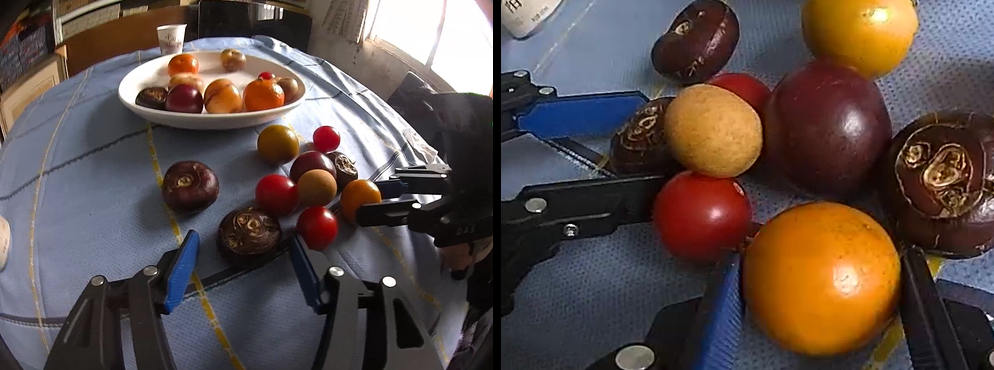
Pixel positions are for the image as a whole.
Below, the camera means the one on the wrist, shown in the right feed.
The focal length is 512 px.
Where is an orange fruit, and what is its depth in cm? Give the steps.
Pixel: (821, 278)
Opposite edges: (742, 278), (900, 278)
Size in pixels = 900 − 742 = 158 px
Real size ≈ 3.5 cm
Distance from the camera = focal length × real size / size in pixels = 512 × 3.5 / 158 = 11.3 cm
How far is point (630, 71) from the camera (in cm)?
25.7
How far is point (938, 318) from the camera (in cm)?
9.2
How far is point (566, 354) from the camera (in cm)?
15.6
